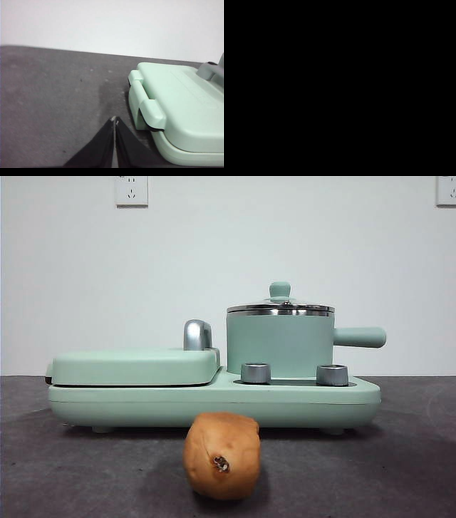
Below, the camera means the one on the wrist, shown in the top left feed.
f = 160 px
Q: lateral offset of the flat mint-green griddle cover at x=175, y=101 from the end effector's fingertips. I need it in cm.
9.7 to the right
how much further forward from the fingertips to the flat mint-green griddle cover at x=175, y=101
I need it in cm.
12.6
